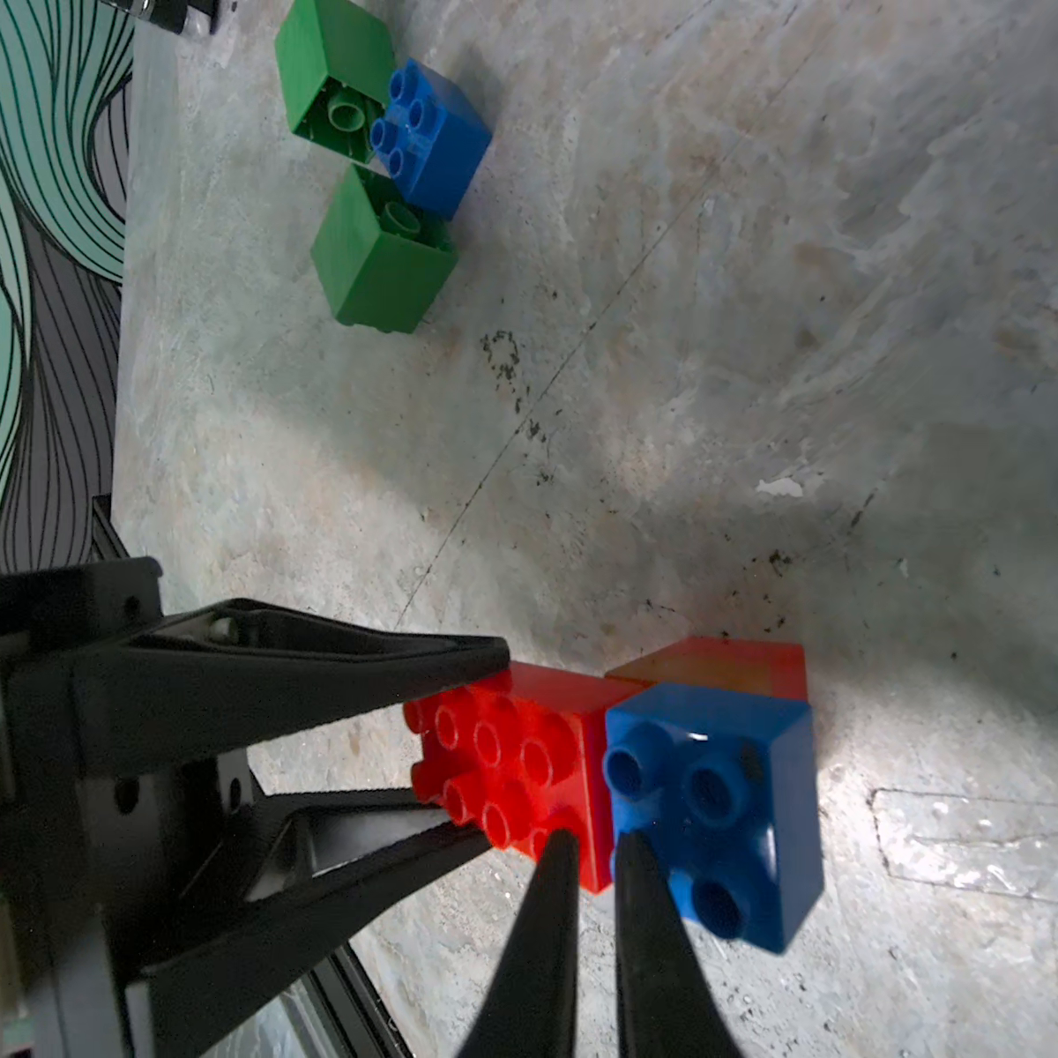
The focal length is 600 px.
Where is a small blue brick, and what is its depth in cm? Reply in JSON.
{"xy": [428, 134], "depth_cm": 19.7}
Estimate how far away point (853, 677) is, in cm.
13.8
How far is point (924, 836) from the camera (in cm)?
13.0
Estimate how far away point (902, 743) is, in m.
0.132
